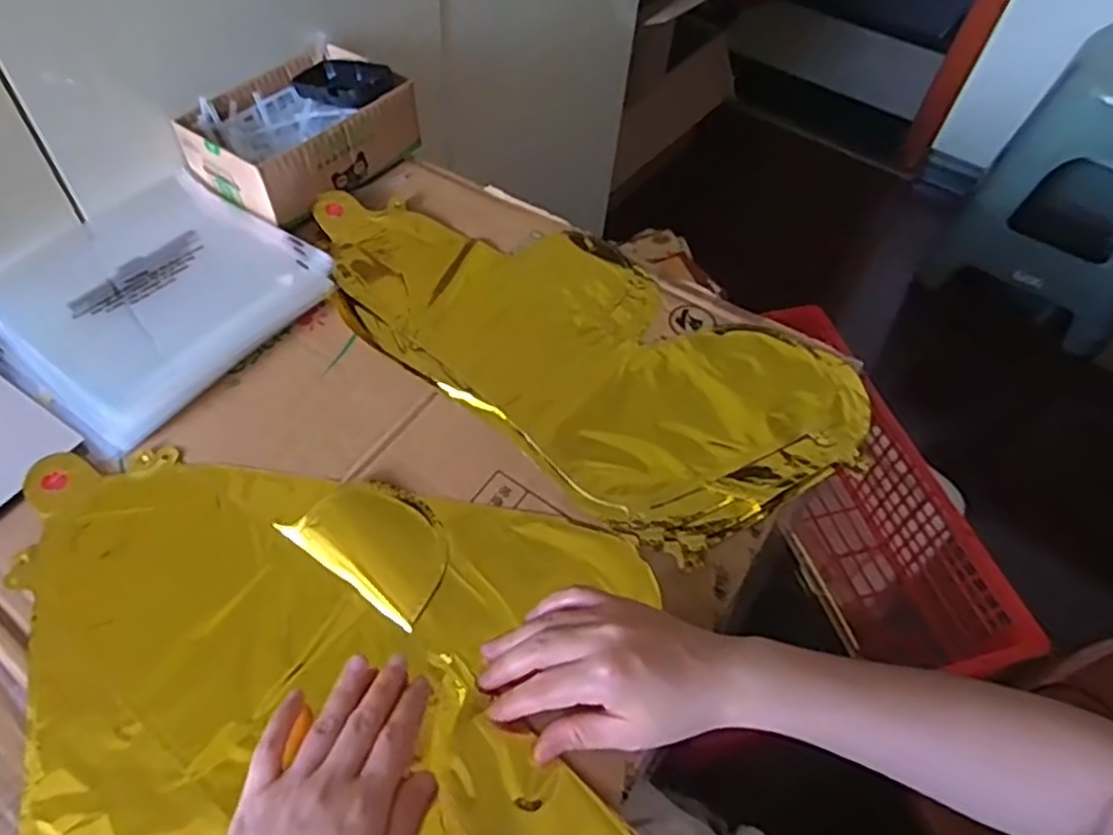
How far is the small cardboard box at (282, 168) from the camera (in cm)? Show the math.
Opposite edges: (203, 184), (413, 84)
True span ≈ 21.9 cm
Apparent span = sqrt((413 - 203)^2 + (184 - 84)^2) = 233 px
Focal length ≈ 740 px
Depth = focal length * true span / apparent span = 740 * 21.9 / 233 = 69.6 cm
